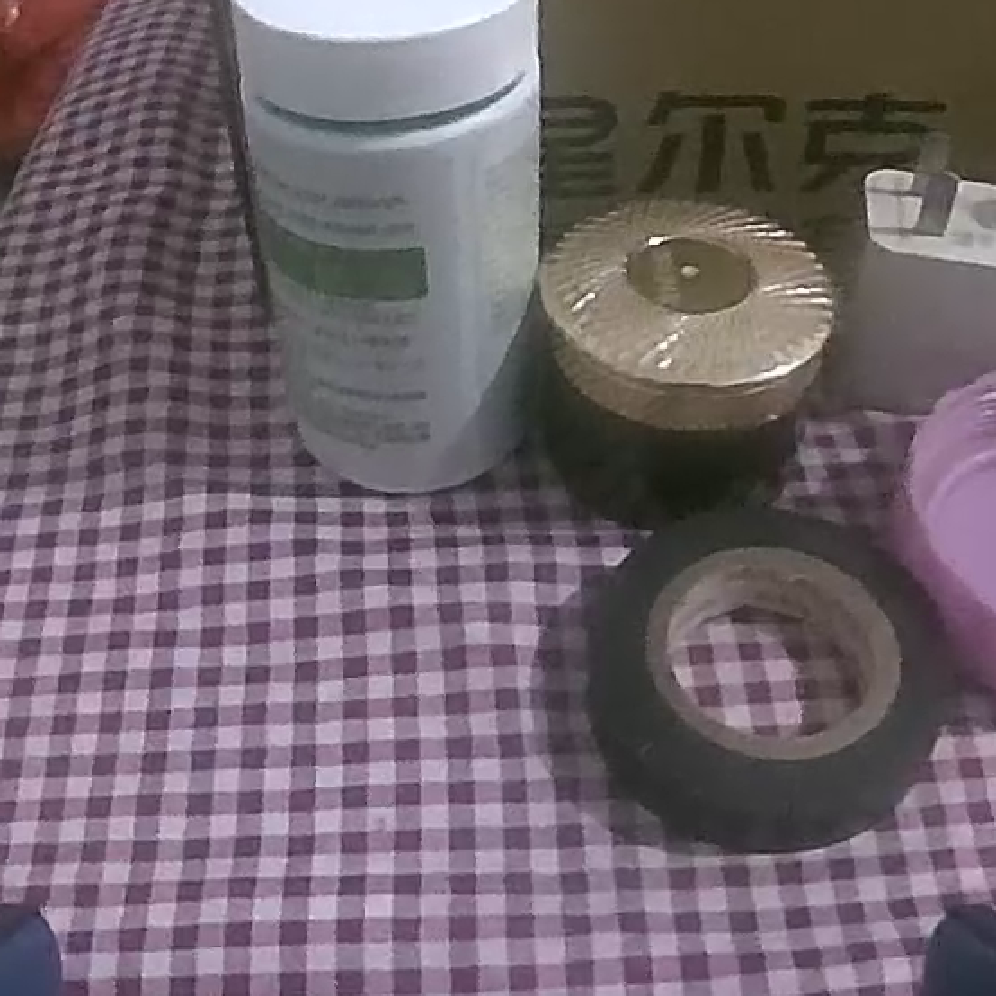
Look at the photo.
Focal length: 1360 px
[request] If you walked around to the far side and faced the camera, would the cylinder at pixel (385, 38) be on your left or right relative to the black tape roll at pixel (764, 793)?
[reply] right
[request] With the photo rotated by two full turns, is the cylinder at pixel (385, 38) to the left or right of the black tape roll?
[reply] left
[request] Reading the photo as a north-up map, which of the black tape roll or the cylinder at pixel (385, 38) would you reach first when walking in from its northern edge?
[reply] the cylinder
